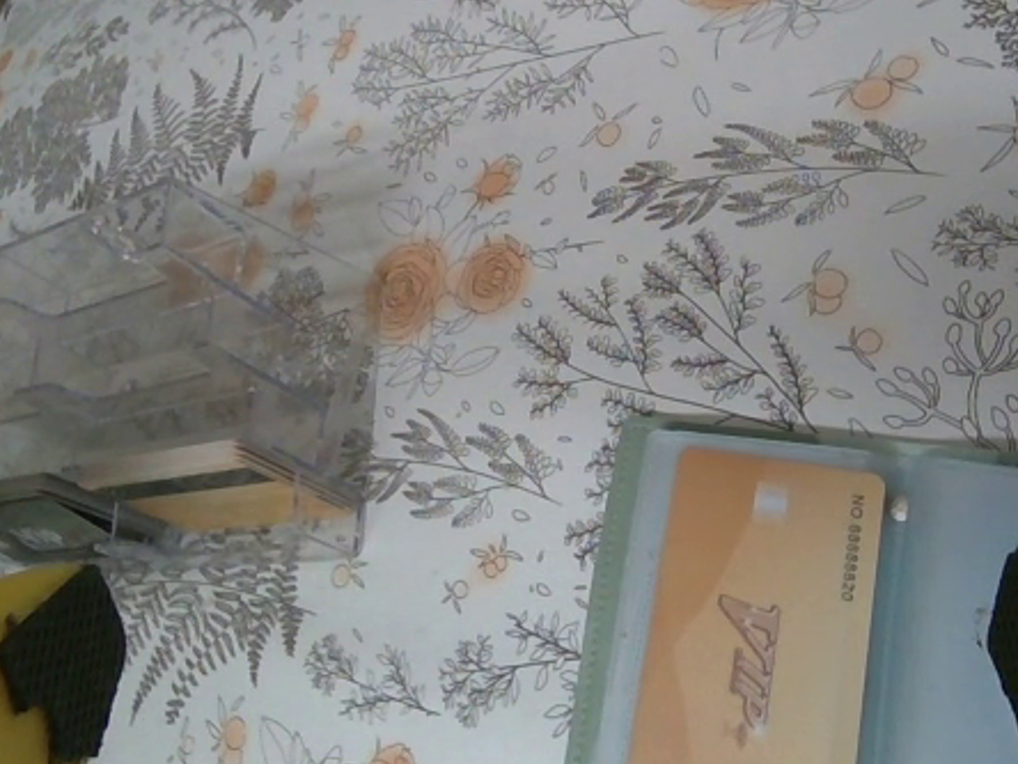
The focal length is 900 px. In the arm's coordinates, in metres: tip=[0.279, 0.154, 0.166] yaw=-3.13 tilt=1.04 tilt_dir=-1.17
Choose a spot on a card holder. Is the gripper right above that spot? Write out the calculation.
Card holder: pixel (945, 629)
Going straight down, the gripper lands at: (900, 662)
Gap right in the picture ≈ 0.011 m
Gap up in the picture ≈ 0.006 m
Picture right, in the arm's axes = (cos(yaw), sin(yaw)) = (cos(-3.13), sin(-3.13)) = (-1.000, -0.012)
Picture up, in the arm's axes = (-sin(yaw), cos(yaw)) = (0.012, -1.000)
Move = gap right * picture right + gap up * picture up = 0.011 * (-1.000, -0.012) + 0.006 * (0.012, -1.000) = (-0.011, -0.006) m
Target = tip + move = (0.279, 0.154) + (-0.011, -0.006) = (0.268, 0.148) m
Distance to move = sqrt((-0.011)^2 + (-0.006)^2) = 0.013 m
Lined up (within 0.02 m)? 0.013 < 0.02, so yes
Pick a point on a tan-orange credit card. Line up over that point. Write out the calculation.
Tan-orange credit card: pixel (760, 652)
Going straight down, the gripper lands at: (900, 662)
Gap right in the picture ≈ -0.031 m
Gap up in the picture ≈ 0.003 m
Picture right, in the arm's axes = (cos(yaw), sin(yaw)) = (cos(-3.13), sin(-3.13)) = (-1.000, -0.012)
Picture up, in the arm's axes = (-sin(yaw), cos(yaw)) = (0.012, -1.000)
Move = gap right * picture right + gap up * picture up = -0.031 * (-1.000, -0.012) + 0.003 * (0.012, -1.000) = (0.031, -0.003) m
Target = tip + move = (0.279, 0.154) + (0.031, -0.003) = (0.310, 0.151) m
Distance to move = sqrt(0.031^2 + (-0.003)^2) = 0.031 m
Lined up already (within 0.02 m)? 0.031 >= 0.02, so no
